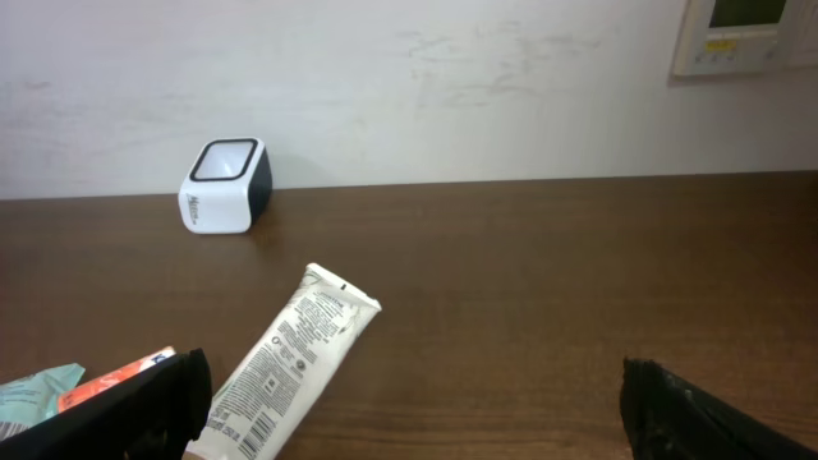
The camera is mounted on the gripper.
Exercise: find the lateral displacement from the fingertips to the barcode near column 253, row 441.

8.7 centimetres to the left.

if the hand moves 9 centimetres straight ahead, does it still fall short of the tube
Write 1 for yes and 0 for no.

1

Say the move that gets the fingers lined up with the tube.

8.5 centimetres to the left, 12.9 centimetres down.

How far forward of the tool tip is the barcode near column 253, row 441, along the tool axis?

Approx. 9.1 centimetres.

